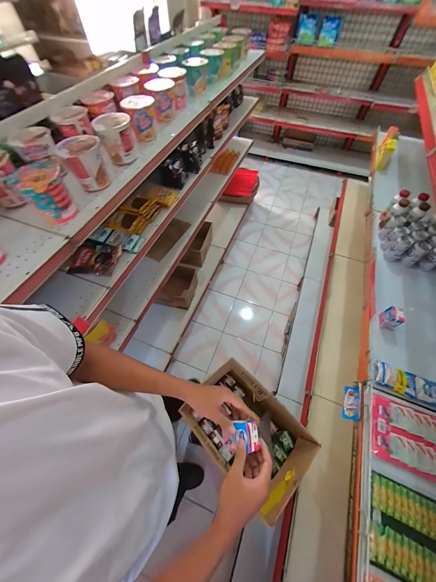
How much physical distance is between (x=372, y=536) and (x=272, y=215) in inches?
91.64

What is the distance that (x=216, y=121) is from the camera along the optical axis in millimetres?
1197

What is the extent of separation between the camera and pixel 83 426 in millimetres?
263

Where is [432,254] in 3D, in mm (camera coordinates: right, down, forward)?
(831, -142, 846)

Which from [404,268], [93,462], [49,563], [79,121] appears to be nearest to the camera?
[49,563]

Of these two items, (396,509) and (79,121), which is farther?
(79,121)

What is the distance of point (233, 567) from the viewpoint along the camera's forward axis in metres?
0.937

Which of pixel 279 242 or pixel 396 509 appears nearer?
pixel 396 509

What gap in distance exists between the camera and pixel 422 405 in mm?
628

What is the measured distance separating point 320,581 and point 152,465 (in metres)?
0.778

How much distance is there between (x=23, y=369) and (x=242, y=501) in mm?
396

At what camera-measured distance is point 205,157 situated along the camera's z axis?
1167 millimetres

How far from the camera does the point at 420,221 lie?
91.8 centimetres

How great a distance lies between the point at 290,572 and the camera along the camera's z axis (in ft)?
2.441

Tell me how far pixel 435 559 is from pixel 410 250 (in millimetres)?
881

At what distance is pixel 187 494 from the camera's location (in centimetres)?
109.2

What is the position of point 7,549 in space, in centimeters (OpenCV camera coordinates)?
(-16.2, 19.9, 16.8)

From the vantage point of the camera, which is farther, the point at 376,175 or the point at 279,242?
the point at 279,242

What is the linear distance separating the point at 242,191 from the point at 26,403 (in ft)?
6.885

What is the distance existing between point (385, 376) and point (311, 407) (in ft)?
1.325

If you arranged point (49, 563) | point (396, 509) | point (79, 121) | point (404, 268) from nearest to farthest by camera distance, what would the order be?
point (49, 563) → point (396, 509) → point (79, 121) → point (404, 268)

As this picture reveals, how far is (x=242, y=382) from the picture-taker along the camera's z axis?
855 millimetres

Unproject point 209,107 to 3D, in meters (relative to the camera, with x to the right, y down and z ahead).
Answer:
(-0.037, -0.809, 0.964)
